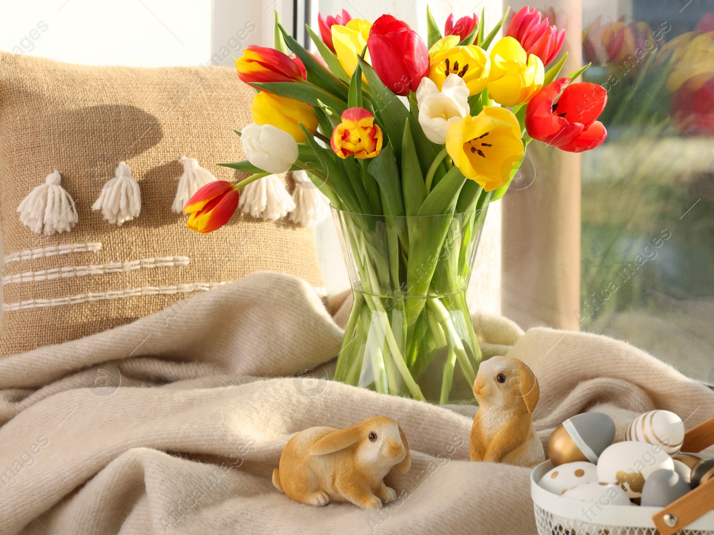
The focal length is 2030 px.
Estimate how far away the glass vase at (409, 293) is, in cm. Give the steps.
Edge pixels: (420, 215), (420, 400)
Actual span ≈ 18.7 cm
Span in pixels = 400 - 215 = 185 px
Distance = focal length · actual span / span in pixels = 2030 · 18.7 / 185 = 205.2 cm
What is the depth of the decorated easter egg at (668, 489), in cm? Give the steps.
Edge pixels: (642, 488), (690, 488)
Actual span ≈ 3.9 cm
Span in pixels = 690 - 642 = 48 px
Distance = focal length · actual span / span in pixels = 2030 · 3.9 / 48 = 164.9 cm
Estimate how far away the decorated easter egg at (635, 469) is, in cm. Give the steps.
Edge pixels: (596, 468), (673, 468)
Actual span ≈ 6.4 cm
Span in pixels = 673 - 596 = 77 px
Distance = focal length · actual span / span in pixels = 2030 · 6.4 / 77 = 168.7 cm
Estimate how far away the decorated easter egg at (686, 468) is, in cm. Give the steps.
Edge pixels: (697, 455), (684, 480)
Actual span ≈ 2.4 cm
Span in pixels = √((697 - 684)² + (480 - 455)²) = 28 px
Distance = focal length · actual span / span in pixels = 2030 · 2.4 / 28 = 174.0 cm
